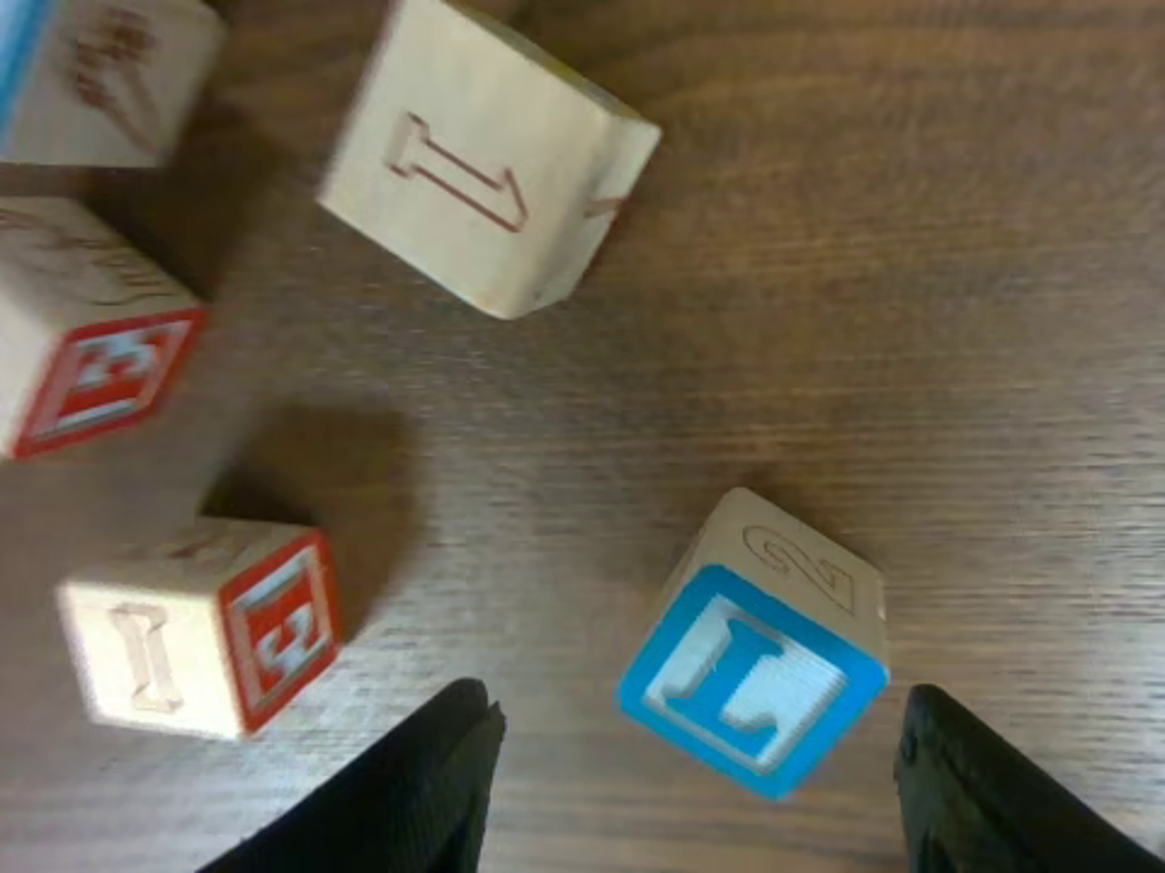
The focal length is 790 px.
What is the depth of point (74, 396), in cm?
13.1
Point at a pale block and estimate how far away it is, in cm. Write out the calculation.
Pixel: (491, 158)
Opposite edges: (407, 263), (544, 53)
Size in the image = sqrt((544 - 407)**2 + (263 - 53)**2) = 251 px
Physical size ~ 3.2 cm
Distance from the camera = focal length * physical size / size in the image = 790 * 3.2 / 251 = 10.1 cm
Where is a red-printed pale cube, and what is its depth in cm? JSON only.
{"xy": [59, 323], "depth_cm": 11.9}
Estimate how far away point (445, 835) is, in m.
0.079
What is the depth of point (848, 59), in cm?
11.6
